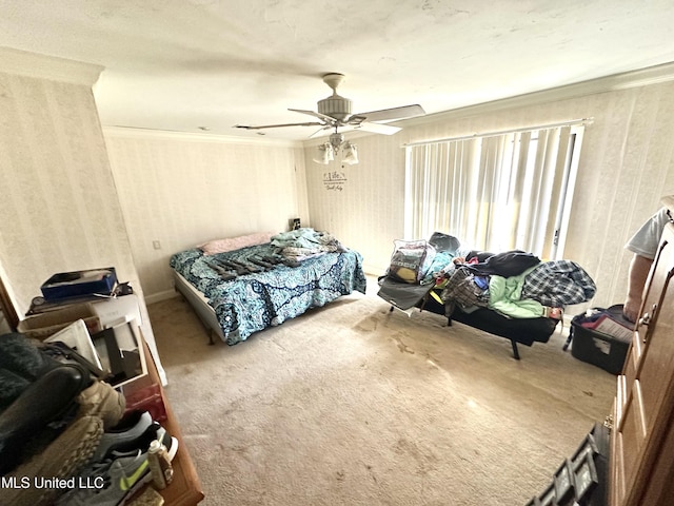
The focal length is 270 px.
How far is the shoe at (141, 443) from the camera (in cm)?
80.1
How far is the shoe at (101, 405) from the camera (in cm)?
70.4
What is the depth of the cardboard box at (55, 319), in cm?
112.6
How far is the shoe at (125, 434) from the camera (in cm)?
77.9
